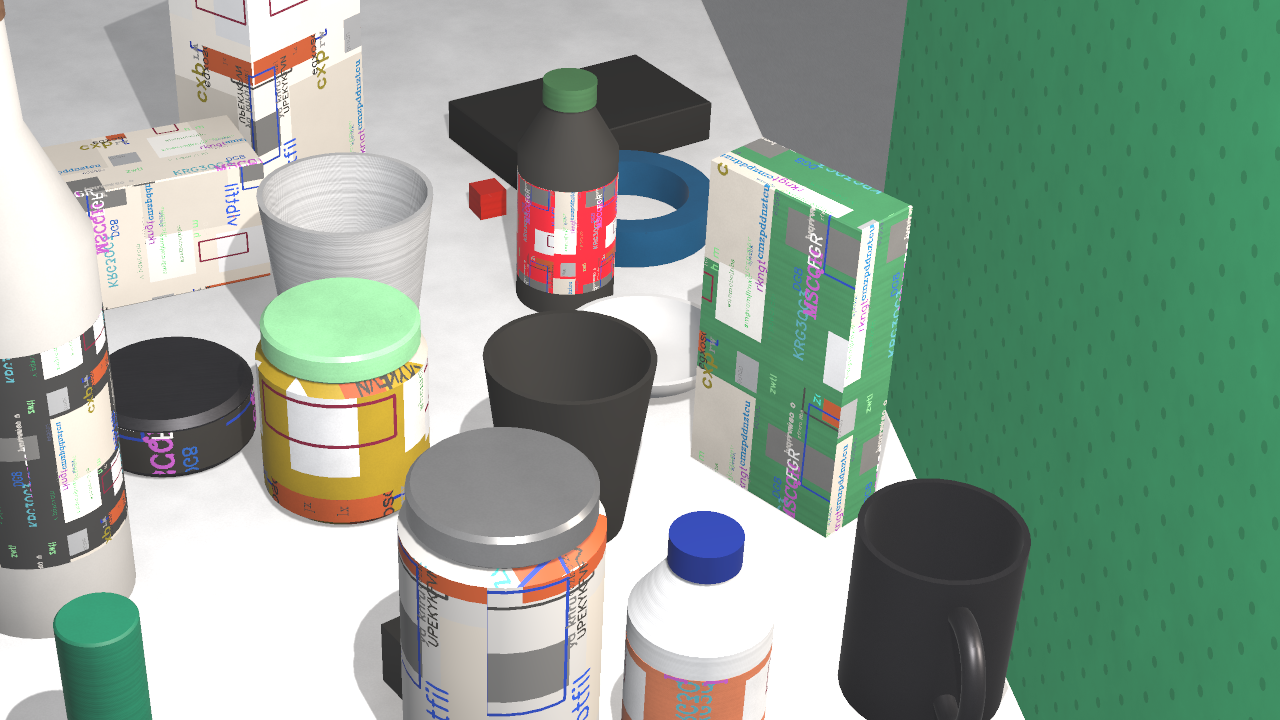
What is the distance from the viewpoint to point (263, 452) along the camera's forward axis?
0.972 m

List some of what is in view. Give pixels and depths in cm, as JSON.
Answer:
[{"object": "bottle", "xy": [698, 629], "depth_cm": 77.3}, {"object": "box", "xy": [169, 208], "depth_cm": 111.1}]

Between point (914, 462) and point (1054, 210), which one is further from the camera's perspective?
point (914, 462)

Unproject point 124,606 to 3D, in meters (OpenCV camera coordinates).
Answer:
(-0.203, 0.097, 0.780)

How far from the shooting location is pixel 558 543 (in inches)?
29.36

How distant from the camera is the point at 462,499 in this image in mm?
755

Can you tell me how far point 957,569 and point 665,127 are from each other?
1.637 feet

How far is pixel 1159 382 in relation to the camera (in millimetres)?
1496

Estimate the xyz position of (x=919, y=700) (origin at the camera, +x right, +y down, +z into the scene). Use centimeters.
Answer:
(12.0, 14.6, 85.1)

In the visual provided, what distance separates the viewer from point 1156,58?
1474 mm

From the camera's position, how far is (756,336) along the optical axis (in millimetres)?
959

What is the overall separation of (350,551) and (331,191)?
0.219 m

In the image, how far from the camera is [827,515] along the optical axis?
0.970 meters

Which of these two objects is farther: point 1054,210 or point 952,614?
point 1054,210

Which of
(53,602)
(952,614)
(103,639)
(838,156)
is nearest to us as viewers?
(103,639)

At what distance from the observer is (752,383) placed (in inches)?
38.33

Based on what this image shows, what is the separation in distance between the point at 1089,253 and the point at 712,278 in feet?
2.419

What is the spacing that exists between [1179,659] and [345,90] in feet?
2.461
